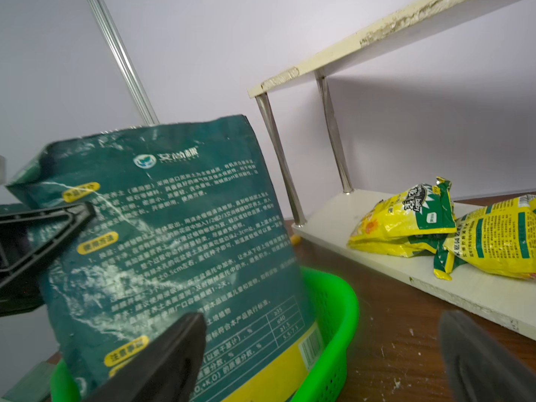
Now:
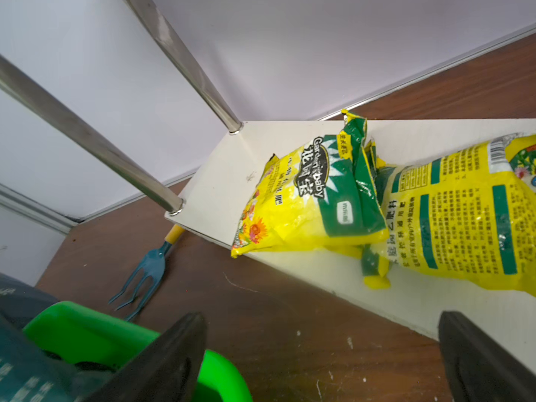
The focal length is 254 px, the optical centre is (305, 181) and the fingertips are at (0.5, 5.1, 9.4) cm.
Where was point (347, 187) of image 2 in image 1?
[435, 206]
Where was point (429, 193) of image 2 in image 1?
[483, 218]
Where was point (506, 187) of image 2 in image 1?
[525, 213]
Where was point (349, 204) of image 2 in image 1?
[435, 214]
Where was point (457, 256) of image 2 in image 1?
[495, 246]
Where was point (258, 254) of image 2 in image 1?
[360, 253]
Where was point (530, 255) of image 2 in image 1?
[534, 244]
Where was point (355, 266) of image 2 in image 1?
[429, 266]
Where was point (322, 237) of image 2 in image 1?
[414, 230]
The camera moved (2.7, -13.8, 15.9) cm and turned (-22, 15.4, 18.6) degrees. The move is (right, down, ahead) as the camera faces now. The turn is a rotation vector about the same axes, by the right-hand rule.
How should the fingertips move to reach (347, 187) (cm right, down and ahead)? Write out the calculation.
Same point in image 1: (435, 206)
Lens distortion: small
With the camera's turn undone = (435, 206) rotated by (22, -15.4, -18.6) degrees = (349, 78)
Disparity in y = 78 - 187 = -109 px
Pixels from centre = 78 - 181 = -103 px
Depth = (focal length * move down - pixels from centre * move ahead) / disparity = (254 * (-13.8) - (-103) * 15.9) / (-109) = (-3505.2 - (-1637.7)) / (-109) = -1867.5 / (-109) = 17.1 cm
Right of the camera = (x - centre x) * depth / focal length = (347 - 305) * 17.1 / 254 = 2.8 cm
Down from the camera = (y - centre y) * depth / focal length = (187 - 181) * 17.1 / 254 = 0.4 cm
Offset = (right, down, depth) - fingertips = (2.8, 0.4, 17.1) - (0.5, 5.1, 9.4) = (2.3, -4.7, 7.7) cm
If I closed now, would that point be between the fingertips? no
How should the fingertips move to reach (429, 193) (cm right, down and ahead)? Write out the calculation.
Same point in image 1: (483, 218)
Lens distortion: small
With the camera's turn undone = (483, 218) rotated by (22, -15.4, -18.6) degrees = (390, 77)
Disparity in y = 77 - 193 = -116 px
Pixels from centre = 77 - 181 = -104 px
Depth = (focal length * move down - pixels from centre * move ahead) / disparity = (254 * (-13.8) - (-104) * 15.9) / (-116) = (-3505.2 - (-1653.6)) / (-116) = -1851.6 / (-116) = 16.0 cm
Right of the camera = (x - centre x) * depth / focal length = (429 - 305) * 16.0 / 254 = 7.8 cm
Down from the camera = (y - centre y) * depth / focal length = (193 - 181) * 16.0 / 254 = 0.8 cm
Offset = (right, down, depth) - fingertips = (7.8, 0.8, 16.0) - (0.5, 5.1, 9.4) = (7.3, -4.3, 6.6) cm
If I closed now, would that point be between the fingertips? no
